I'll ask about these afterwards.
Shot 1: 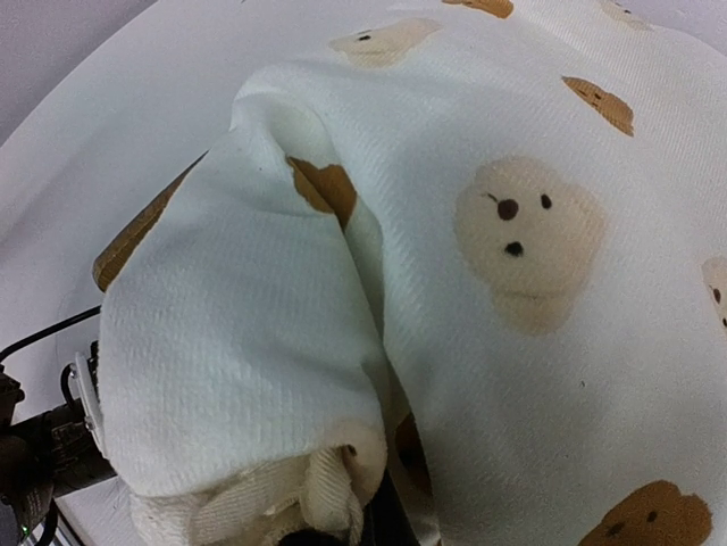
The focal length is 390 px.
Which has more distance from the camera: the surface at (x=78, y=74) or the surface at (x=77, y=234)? The surface at (x=78, y=74)
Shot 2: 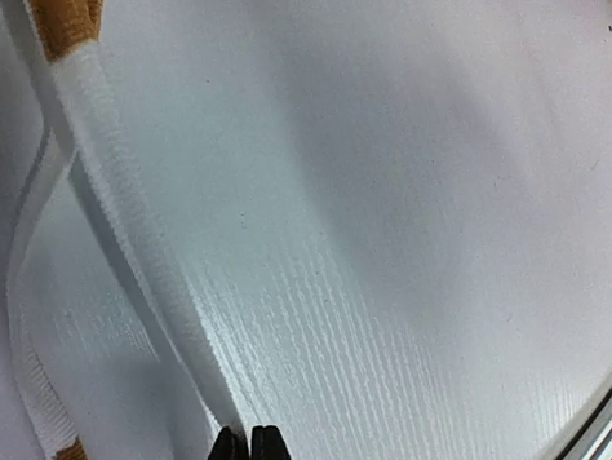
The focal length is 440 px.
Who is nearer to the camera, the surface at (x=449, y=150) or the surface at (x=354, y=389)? The surface at (x=354, y=389)
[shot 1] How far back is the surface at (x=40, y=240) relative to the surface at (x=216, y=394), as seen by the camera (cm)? 25.6 centimeters
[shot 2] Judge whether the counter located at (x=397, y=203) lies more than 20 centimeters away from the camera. No
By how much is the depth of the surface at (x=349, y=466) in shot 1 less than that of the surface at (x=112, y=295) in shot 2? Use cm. 4.6 centimeters
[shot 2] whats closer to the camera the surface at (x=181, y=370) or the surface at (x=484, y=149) The surface at (x=181, y=370)
